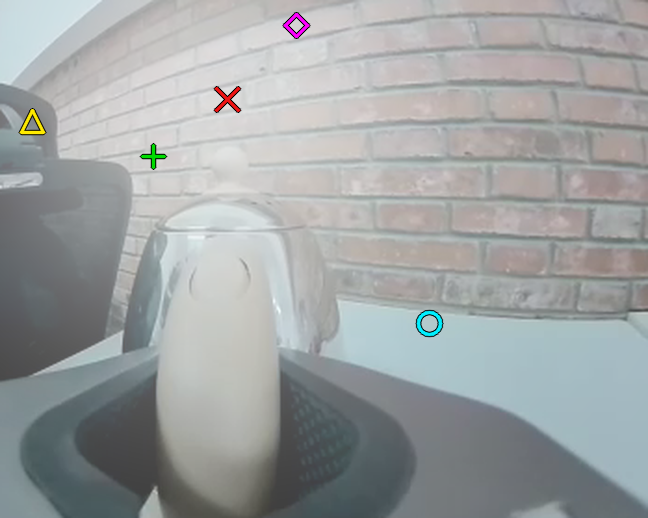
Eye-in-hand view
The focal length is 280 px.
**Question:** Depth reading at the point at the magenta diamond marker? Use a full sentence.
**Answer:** In this image, the depth of the point at the magenta diamond marker is roughly 42.9 cm.

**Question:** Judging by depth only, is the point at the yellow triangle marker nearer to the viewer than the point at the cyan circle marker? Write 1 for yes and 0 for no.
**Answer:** 1

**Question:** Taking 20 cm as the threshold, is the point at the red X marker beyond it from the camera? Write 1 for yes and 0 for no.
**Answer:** 1

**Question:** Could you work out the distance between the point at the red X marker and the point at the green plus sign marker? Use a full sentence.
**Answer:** Measured point to point, the point at the red X marker and the point at the green plus sign marker are 26.1 cm apart.

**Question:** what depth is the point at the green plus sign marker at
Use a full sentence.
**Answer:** In this image, the depth of the point at the green plus sign marker is roughly 58.4 cm.

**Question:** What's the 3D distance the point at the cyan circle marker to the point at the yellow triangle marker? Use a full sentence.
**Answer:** The direct distance between the point at the cyan circle marker and the point at the yellow triangle marker works out to 68.3 cm.

